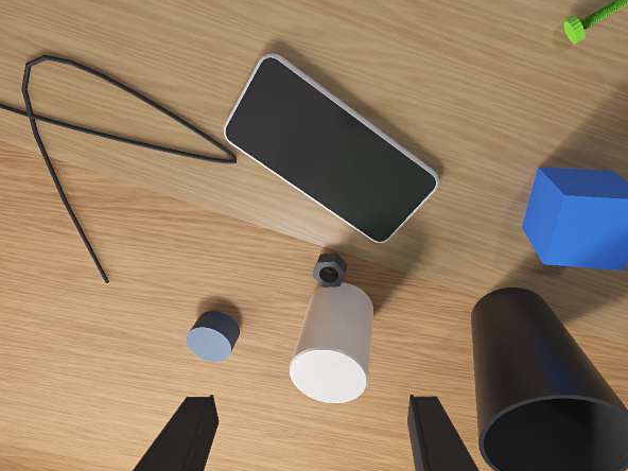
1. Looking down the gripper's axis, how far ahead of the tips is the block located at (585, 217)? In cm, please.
12.3 centimeters or so.
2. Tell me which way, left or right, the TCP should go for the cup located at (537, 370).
Easy: right.
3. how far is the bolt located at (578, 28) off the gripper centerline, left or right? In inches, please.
About 5.6 inches right.
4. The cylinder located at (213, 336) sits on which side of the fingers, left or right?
Looks like left.
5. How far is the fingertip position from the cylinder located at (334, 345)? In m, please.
Distance is 0.153 meters.
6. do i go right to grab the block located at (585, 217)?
yes
